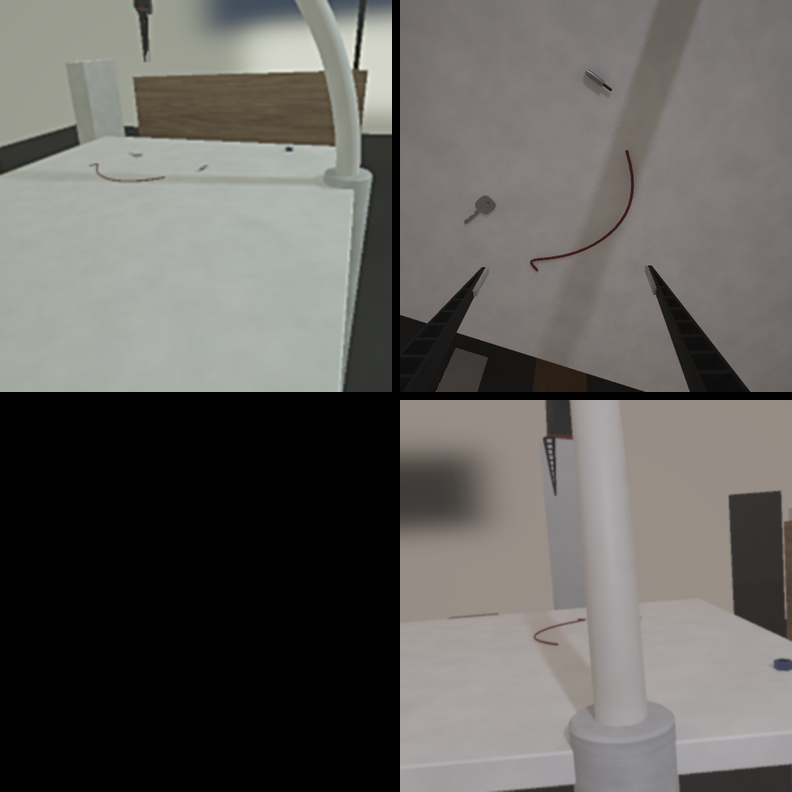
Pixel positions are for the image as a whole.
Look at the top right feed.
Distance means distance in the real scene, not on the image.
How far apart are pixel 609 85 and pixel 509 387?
6.968 ft

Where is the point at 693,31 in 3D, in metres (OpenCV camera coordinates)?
(0.121, -0.205, 0.358)

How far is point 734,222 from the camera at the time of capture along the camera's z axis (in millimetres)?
464

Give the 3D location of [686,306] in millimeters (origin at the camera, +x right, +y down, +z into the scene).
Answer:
(163, 201, 522)

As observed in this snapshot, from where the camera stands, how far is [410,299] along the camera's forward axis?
47.1 cm

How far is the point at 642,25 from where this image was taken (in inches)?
13.80

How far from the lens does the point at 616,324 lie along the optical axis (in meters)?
0.525

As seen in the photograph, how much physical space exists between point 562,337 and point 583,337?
4.0 cm

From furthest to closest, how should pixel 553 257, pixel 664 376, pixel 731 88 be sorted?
pixel 664 376 → pixel 553 257 → pixel 731 88

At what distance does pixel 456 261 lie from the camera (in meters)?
0.450

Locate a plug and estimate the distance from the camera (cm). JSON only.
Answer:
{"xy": [597, 79], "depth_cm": 36.1}

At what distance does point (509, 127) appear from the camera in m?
0.382

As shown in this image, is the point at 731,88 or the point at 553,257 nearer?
the point at 731,88

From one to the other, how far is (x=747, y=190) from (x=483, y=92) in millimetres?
406

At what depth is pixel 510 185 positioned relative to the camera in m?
0.412

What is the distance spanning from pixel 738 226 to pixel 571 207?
27.1cm

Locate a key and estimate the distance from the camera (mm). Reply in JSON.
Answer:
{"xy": [482, 207], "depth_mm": 417}

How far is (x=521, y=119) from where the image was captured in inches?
14.92
